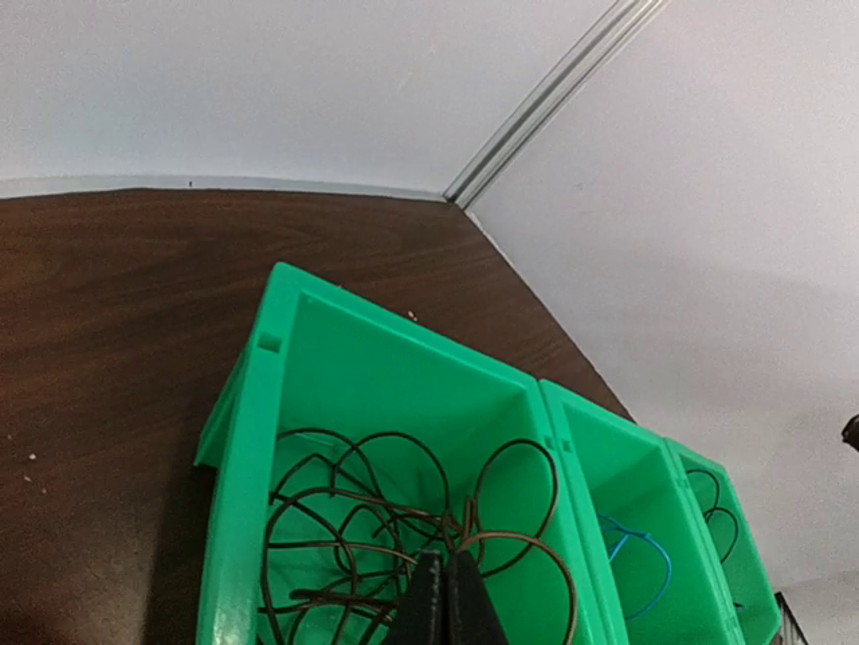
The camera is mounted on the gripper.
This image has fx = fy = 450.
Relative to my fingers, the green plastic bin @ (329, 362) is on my left.
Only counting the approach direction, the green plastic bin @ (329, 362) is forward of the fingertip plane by 3.0 in.
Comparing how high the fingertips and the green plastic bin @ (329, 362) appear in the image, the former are lower.
